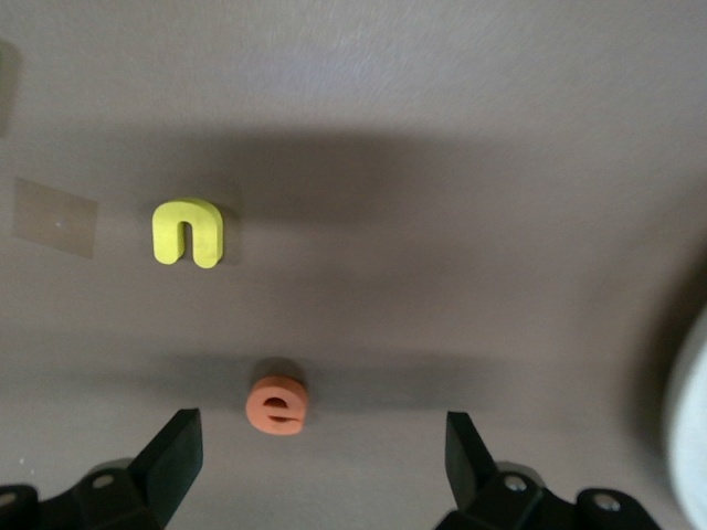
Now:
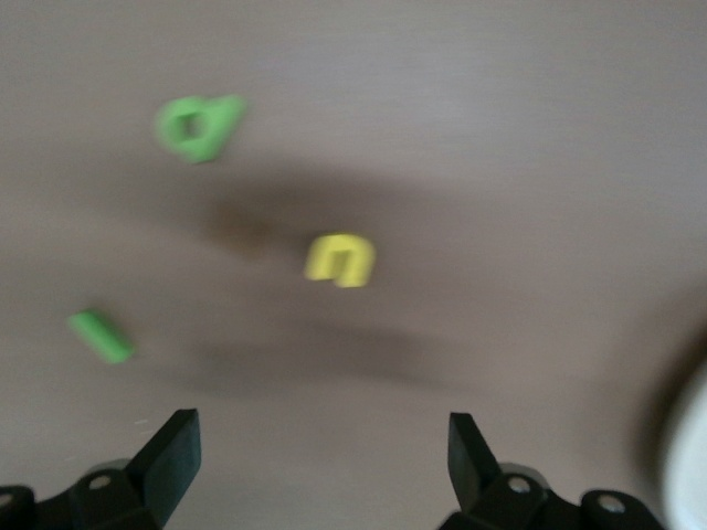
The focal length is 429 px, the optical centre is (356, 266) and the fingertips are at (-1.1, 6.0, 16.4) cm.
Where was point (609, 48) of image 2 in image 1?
out of view
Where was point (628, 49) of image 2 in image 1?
out of view
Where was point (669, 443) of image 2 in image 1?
[672, 415]
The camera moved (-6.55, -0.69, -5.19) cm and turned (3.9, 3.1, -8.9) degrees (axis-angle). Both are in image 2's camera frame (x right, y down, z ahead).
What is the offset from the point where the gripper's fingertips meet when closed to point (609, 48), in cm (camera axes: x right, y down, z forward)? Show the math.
Match in image 1: out of view, so can't triangulate
Depth ≈ 18.6 cm
Right of the camera ≈ 11.1 cm
Down from the camera ≈ -9.6 cm
Offset = (right, down, depth) - fingertips = (11.1, -9.6, 18.6) - (-1.1, 6.0, 16.4) = (12.2, -15.6, 2.2) cm
Between the fingers? no
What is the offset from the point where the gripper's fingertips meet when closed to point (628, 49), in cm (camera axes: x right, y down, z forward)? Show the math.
Match in image 1: out of view, so can't triangulate
Depth ≈ 18.6 cm
Right of the camera ≈ 11.9 cm
Down from the camera ≈ -9.6 cm
Offset = (right, down, depth) - fingertips = (11.9, -9.6, 18.6) - (-1.1, 6.0, 16.4) = (13.0, -15.6, 2.2) cm
Between the fingers? no
